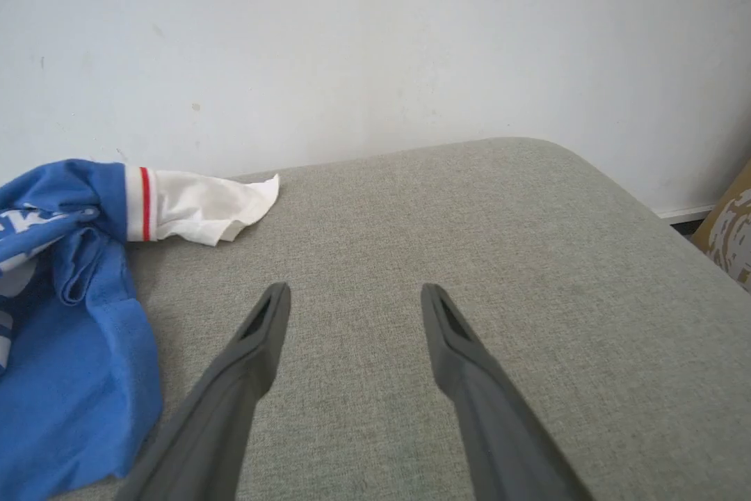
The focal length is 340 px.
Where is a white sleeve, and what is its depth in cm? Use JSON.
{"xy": [199, 207], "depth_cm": 27.5}
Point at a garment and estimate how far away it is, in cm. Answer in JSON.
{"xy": [39, 392], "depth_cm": 18.6}
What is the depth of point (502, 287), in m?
0.23
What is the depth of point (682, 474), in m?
0.15
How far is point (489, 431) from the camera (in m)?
0.06
